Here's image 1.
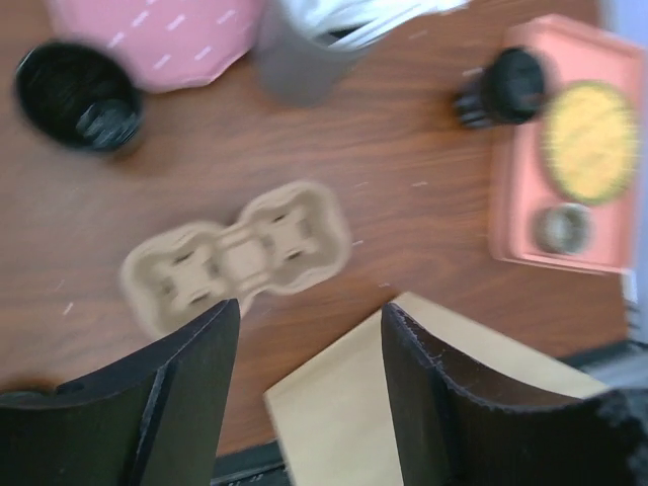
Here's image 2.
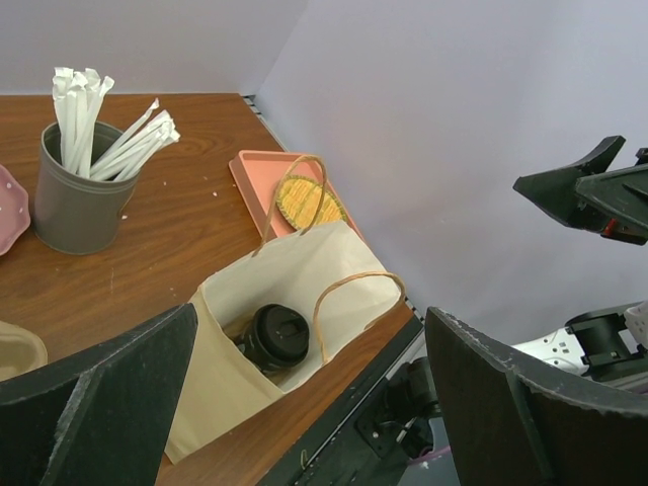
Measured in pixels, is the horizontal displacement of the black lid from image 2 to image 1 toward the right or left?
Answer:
right
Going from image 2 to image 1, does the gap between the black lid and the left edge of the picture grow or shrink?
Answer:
grow
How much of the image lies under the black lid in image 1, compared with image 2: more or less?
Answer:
more
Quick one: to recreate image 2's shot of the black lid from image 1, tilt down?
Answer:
no
